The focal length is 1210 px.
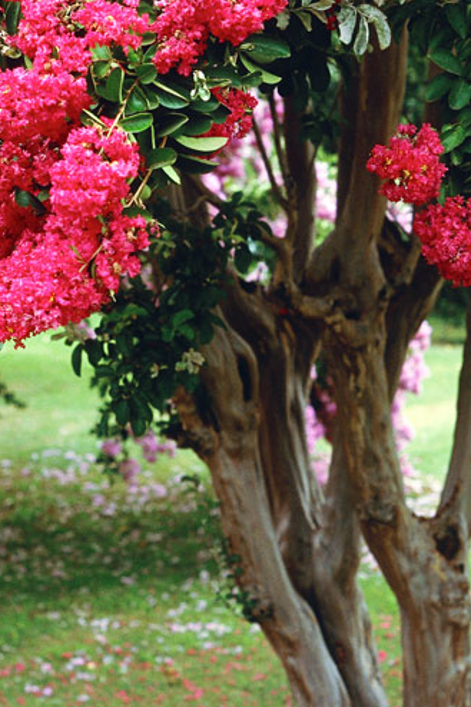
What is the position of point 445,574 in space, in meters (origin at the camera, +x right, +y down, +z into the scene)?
(0.71, 0.75, 4.21)

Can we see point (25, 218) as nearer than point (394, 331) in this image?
Yes

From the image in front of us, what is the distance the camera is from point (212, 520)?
688 cm

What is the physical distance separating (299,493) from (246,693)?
215 cm

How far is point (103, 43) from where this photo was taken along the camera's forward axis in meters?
2.19

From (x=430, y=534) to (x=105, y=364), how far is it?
1442 mm

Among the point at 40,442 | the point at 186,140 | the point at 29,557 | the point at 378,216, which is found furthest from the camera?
the point at 40,442

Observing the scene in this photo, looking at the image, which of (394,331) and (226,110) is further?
(394,331)

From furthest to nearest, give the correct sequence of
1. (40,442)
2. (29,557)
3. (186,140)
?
(40,442) > (29,557) > (186,140)

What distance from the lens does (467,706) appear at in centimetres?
428

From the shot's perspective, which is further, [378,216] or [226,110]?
[378,216]

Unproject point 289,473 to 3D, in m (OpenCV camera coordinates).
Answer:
(0.20, 0.44, 4.55)

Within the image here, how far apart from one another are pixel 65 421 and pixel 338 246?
9.22 meters

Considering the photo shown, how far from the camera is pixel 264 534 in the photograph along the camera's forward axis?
424cm

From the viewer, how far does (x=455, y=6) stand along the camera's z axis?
2842 millimetres

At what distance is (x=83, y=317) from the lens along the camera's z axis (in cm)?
212

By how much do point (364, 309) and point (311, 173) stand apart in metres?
0.63

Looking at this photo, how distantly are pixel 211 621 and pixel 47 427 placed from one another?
5.47 meters

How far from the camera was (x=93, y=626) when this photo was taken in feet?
24.2

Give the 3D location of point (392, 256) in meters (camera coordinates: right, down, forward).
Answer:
(0.53, -0.33, 4.10)

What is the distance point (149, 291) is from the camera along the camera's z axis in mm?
3635

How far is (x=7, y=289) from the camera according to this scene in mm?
2095

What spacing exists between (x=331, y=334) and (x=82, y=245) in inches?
75.2
